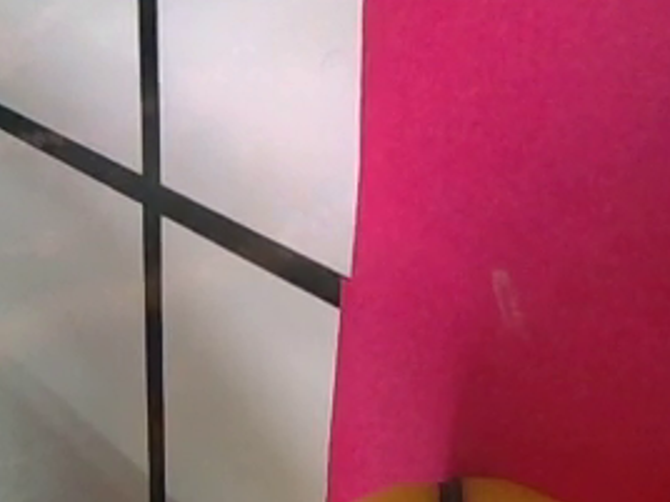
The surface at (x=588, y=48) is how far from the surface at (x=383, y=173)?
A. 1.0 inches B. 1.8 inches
A.
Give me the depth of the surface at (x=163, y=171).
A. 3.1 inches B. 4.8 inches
B.
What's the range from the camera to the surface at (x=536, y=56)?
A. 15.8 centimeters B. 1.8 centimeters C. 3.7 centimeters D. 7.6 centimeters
D.
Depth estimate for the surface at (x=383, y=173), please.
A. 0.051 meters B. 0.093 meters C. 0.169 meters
B.
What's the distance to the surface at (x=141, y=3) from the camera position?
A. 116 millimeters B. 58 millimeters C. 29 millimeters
A.
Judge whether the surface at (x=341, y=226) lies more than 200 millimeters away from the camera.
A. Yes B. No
B.
